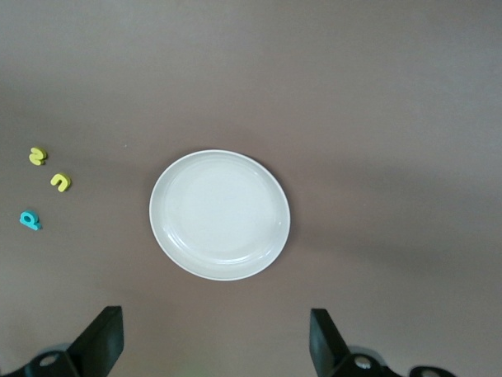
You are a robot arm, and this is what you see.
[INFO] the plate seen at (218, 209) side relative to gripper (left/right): left
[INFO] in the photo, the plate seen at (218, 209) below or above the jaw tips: above
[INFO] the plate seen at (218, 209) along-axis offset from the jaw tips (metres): 0.30
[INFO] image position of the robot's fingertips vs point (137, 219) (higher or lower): lower
